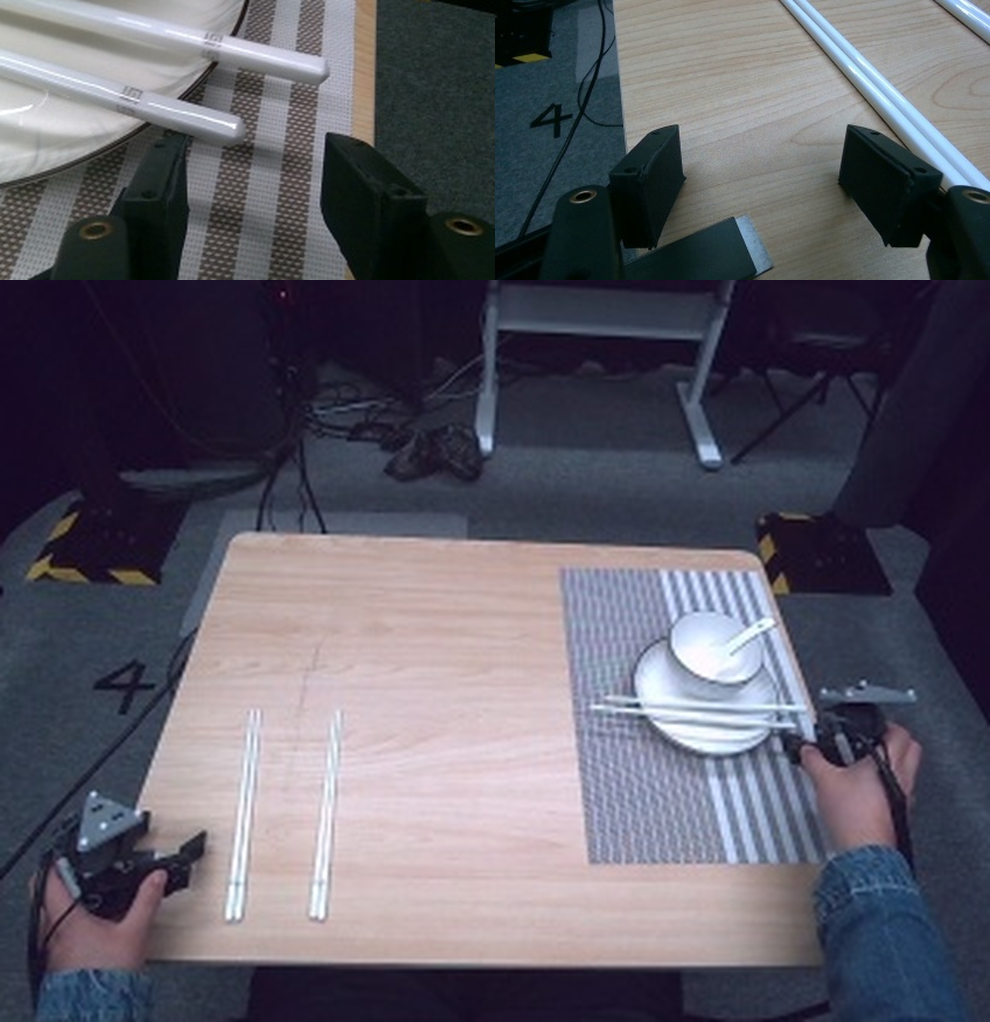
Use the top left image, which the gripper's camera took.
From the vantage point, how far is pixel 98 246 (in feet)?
0.197

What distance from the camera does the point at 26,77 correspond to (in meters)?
0.125

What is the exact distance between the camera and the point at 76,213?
121mm

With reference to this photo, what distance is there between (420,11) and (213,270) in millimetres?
1162

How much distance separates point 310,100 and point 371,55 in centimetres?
4.0

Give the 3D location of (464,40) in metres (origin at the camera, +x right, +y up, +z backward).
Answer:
(0.599, 0.276, -1.065)

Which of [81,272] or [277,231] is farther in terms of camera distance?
[277,231]

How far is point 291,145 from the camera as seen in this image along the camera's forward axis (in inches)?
5.68

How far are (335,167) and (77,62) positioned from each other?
4.09 inches

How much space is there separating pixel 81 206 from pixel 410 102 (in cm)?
95.8

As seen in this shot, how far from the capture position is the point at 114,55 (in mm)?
140

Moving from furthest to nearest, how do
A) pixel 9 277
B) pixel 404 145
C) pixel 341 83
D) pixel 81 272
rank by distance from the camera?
pixel 404 145 → pixel 341 83 → pixel 9 277 → pixel 81 272

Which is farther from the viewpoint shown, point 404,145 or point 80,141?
point 404,145

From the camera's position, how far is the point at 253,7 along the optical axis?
0.169 meters

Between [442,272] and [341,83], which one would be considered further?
[341,83]

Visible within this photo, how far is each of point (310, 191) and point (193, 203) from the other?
4.3 centimetres

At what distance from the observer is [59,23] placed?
0.466 ft

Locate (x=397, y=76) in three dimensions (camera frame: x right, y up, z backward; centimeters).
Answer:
(38.4, 16.4, -98.2)

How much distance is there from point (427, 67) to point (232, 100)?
997mm

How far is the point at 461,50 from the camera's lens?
1.047 metres

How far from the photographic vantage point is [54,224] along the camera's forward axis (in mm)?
119

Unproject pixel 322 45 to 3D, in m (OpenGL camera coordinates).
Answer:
(0.033, 0.042, -0.166)

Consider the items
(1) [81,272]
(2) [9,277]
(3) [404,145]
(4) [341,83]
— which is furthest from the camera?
(3) [404,145]
